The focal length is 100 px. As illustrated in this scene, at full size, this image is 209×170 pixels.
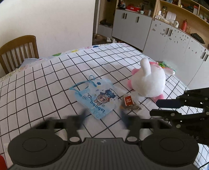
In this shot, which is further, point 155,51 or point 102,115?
point 155,51

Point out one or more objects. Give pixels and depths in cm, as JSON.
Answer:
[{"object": "blue drawstring pouch", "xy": [96, 98], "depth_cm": 23.9}]

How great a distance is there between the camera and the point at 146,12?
57.42 inches

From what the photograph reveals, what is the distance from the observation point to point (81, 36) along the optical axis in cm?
106.4

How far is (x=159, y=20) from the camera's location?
127.6 centimetres

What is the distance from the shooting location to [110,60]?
370 mm

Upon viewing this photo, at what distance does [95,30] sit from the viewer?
256.3 centimetres

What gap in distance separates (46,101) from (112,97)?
0.550ft

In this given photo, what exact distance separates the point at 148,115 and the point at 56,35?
106.5 centimetres

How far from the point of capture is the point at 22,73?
0.870 ft

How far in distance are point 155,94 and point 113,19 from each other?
2.719 metres

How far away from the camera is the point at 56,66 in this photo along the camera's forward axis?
0.308 meters

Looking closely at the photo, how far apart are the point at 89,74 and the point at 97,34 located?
2.799 m

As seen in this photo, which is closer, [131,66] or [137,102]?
[137,102]

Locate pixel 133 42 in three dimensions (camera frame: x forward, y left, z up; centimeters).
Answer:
(197.2, -67.1, 100.9)

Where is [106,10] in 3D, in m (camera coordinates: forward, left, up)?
(2.226, -0.073, 2.239)

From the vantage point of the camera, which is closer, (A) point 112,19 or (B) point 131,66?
(B) point 131,66

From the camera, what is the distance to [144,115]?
21.7 cm
